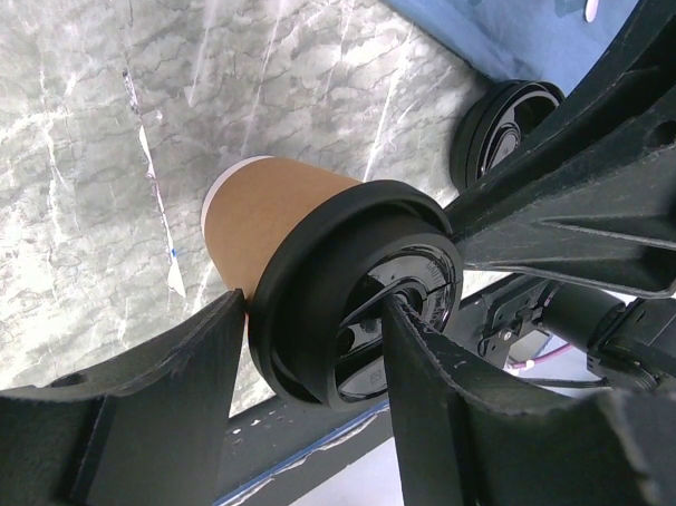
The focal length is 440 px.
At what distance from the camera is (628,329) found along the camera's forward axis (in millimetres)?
383

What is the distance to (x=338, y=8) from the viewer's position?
7.87 inches

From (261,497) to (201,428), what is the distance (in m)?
0.27

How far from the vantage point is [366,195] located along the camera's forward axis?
13.6cm

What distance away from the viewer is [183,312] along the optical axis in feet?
0.74

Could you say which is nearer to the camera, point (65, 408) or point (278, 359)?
point (65, 408)

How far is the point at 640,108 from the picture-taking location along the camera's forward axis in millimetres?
143

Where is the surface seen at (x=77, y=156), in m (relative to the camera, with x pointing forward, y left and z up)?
(0.166, 0.101, 0.038)

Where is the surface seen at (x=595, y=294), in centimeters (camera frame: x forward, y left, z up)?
(42.4, -24.8, -4.0)

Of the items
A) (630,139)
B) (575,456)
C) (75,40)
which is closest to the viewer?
(575,456)

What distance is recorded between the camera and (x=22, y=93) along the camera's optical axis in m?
0.15

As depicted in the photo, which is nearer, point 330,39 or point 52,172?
point 52,172

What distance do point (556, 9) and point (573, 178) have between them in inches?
8.03

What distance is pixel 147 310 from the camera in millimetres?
213

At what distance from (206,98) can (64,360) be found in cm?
13.8

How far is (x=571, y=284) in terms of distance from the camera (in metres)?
0.44

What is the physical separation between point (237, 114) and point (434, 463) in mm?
167

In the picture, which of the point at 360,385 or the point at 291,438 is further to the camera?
the point at 291,438

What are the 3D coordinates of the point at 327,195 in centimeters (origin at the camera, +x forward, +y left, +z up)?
(14.6, 0.4, 1.9)

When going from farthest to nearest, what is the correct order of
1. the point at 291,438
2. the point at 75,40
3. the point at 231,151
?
the point at 291,438 > the point at 231,151 > the point at 75,40

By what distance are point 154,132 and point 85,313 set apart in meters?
0.09

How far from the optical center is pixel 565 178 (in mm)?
141

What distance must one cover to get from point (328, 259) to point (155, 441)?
6.9 centimetres
